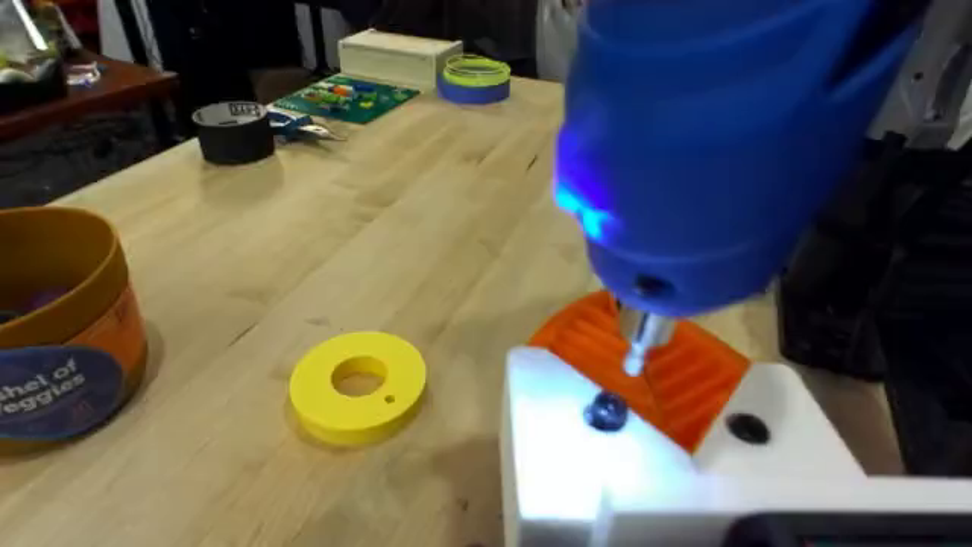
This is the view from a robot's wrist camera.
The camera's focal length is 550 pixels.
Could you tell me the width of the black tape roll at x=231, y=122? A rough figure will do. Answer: 8 centimetres
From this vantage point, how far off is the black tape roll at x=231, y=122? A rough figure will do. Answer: 68 centimetres
